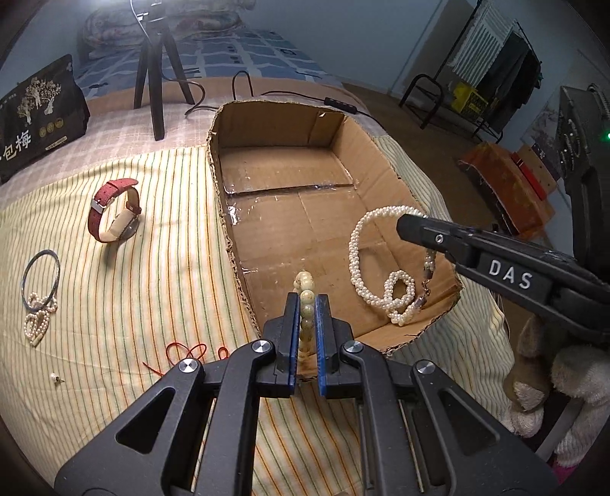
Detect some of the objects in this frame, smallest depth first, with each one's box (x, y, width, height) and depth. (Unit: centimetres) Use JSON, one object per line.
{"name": "red string", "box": [142, 341, 88, 36], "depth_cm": 15.3}
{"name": "red wristwatch", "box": [88, 178, 53, 65], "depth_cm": 17.3}
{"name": "pearl hair tie", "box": [348, 206, 88, 120], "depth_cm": 19.6}
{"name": "cardboard box", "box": [209, 101, 252, 250], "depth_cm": 25.4}
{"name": "yellow basket", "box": [451, 82, 37, 37], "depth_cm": 137.5}

